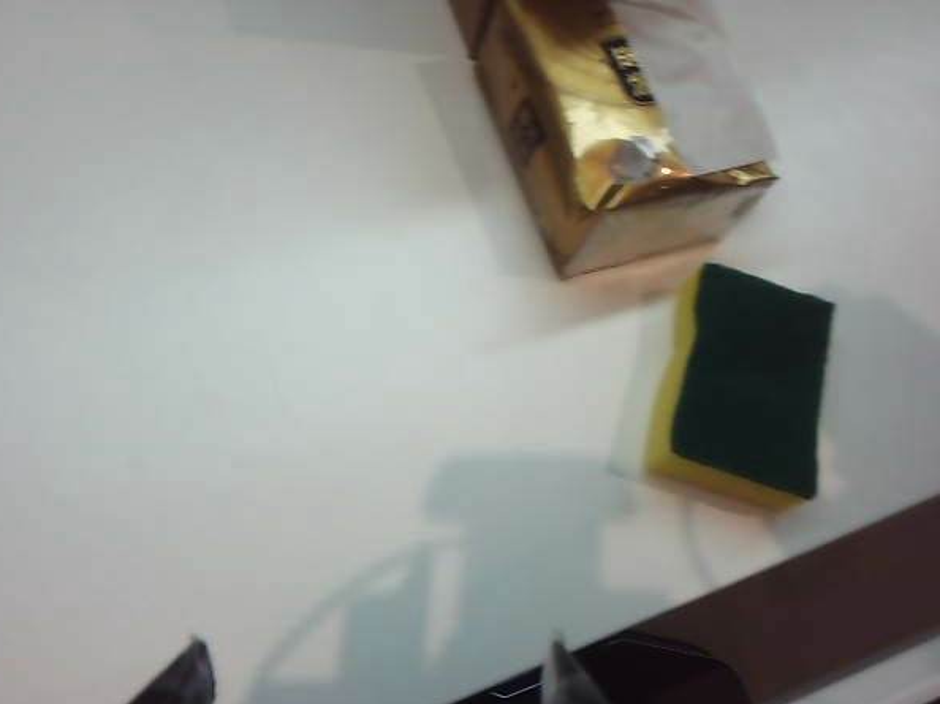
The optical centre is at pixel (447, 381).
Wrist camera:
1. Tell me the x, y, z offset in cm from the gripper's fingertips to the tissue pack, along camera axes x right, y down, z forward.
[8.4, -12.1, 22.4]
2. Please provide the camera-relative position of the sponge as an (x, y, z) triple in cm, using the convention x right, y down, z forward.
[13.2, 1.2, 32.6]
